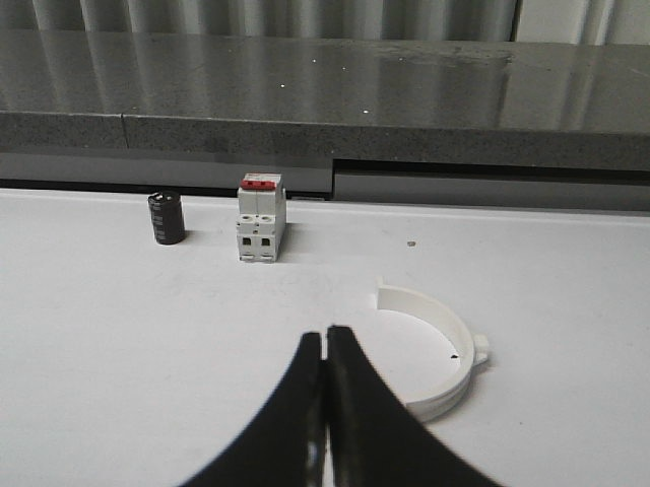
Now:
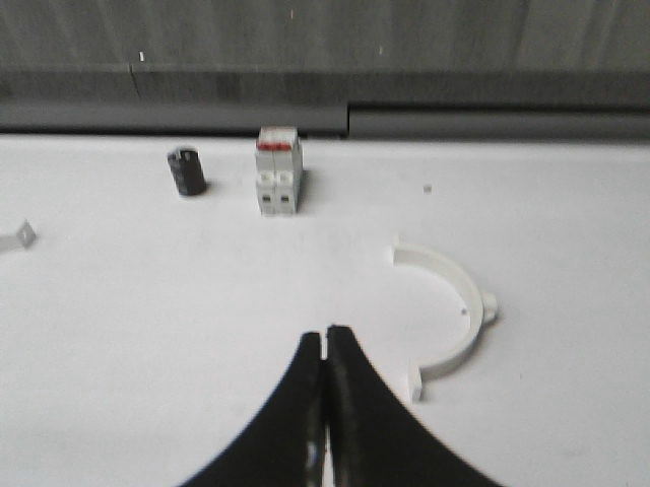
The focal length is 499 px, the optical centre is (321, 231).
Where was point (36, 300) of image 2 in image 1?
out of view
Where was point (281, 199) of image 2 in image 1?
[262, 242]
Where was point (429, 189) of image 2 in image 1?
[413, 243]
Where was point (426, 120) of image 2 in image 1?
[409, 181]
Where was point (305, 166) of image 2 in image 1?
[288, 219]
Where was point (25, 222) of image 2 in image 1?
out of view
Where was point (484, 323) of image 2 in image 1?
[476, 363]
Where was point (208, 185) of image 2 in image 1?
[188, 234]
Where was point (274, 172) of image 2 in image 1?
[257, 214]
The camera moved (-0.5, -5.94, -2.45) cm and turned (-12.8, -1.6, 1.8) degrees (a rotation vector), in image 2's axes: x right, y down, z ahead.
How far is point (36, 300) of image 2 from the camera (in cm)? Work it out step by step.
Same point in image 1: out of view, so can't triangulate
Estimated depth ≈ 42.2 cm
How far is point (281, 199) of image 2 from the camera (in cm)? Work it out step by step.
Same point in image 1: (262, 242)
Lens distortion: small
With the camera's turn undone = (262, 242) rotated by (12.8, 1.6, -1.8) degrees = (274, 131)
Shift in y = 131 - 199 = -68 px
Pixels from centre = 131 - 231 = -100 px
Depth = (focal length * move down - pixels from centre * move ahead) / shift = (499 * (-5.94) - (-100) * (-2.45)) / (-68) = (-2964.06 - 245) / (-68) = -3209.06 / (-68) = 47.2 cm
